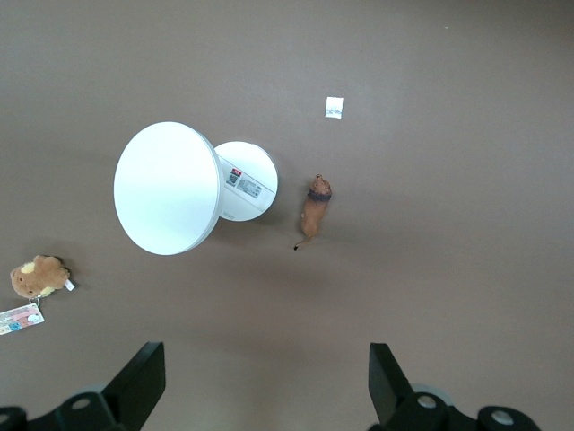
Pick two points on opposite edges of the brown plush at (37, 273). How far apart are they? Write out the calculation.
Real size ≈ 5.9 cm
Opposite edges: (31, 262), (49, 294)
Size in pixels = √((49 - 31)² + (294 - 262)²) = 37 px
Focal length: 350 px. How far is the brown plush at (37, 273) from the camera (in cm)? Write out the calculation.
Distance = focal length × real size / size in pixels = 350 × 5.9 / 37 = 55.8 cm
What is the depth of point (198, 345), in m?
0.606
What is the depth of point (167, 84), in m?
0.517
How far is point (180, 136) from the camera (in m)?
0.290
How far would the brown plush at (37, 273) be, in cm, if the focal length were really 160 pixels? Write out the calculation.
Distance = focal length × real size / size in pixels = 160 × 5.9 / 37 = 25.5 cm
